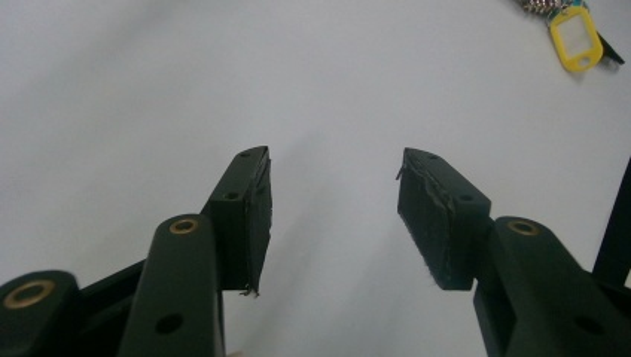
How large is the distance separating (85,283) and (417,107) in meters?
0.193

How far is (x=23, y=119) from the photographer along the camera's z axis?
156mm

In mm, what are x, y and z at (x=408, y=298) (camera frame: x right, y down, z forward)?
(46, 59, 159)

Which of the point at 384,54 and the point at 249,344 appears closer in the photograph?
the point at 249,344

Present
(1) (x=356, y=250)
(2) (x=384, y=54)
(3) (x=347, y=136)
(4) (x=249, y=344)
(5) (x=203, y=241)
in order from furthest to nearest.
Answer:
1. (2) (x=384, y=54)
2. (3) (x=347, y=136)
3. (1) (x=356, y=250)
4. (4) (x=249, y=344)
5. (5) (x=203, y=241)

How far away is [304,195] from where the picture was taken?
0.548 ft

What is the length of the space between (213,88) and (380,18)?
0.395 ft

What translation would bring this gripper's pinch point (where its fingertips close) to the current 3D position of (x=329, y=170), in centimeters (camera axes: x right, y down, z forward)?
(0.3, 0.0, 6.6)

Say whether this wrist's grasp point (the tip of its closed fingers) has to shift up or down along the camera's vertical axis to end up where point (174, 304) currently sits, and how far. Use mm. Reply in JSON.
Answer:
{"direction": "down", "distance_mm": 26}

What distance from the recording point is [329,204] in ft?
0.550

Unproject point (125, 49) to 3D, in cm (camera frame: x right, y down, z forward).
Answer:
(-10.5, -7.1, 17.7)

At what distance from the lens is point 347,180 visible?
0.174 metres

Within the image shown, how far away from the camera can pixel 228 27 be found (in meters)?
0.193

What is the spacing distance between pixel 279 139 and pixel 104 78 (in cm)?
9.7

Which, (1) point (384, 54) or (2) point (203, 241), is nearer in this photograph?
(2) point (203, 241)

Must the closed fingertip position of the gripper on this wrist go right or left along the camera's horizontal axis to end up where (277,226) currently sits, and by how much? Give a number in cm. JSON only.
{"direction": "left", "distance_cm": 2.3}

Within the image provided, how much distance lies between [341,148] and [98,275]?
0.427ft

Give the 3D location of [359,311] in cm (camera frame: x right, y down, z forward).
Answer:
(2.1, 6.3, 15.3)

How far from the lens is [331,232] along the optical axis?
16.3 cm

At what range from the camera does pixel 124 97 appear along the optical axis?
168 mm

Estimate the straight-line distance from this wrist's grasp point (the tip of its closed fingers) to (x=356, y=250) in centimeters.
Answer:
7.0

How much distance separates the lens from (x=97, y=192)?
15.1cm

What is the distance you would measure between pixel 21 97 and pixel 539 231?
0.222 m

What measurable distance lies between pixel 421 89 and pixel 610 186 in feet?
0.438

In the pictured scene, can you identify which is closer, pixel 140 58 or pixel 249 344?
pixel 249 344

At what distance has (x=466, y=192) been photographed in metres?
0.082

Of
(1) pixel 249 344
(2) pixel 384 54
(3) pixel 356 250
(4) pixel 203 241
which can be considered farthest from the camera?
(2) pixel 384 54
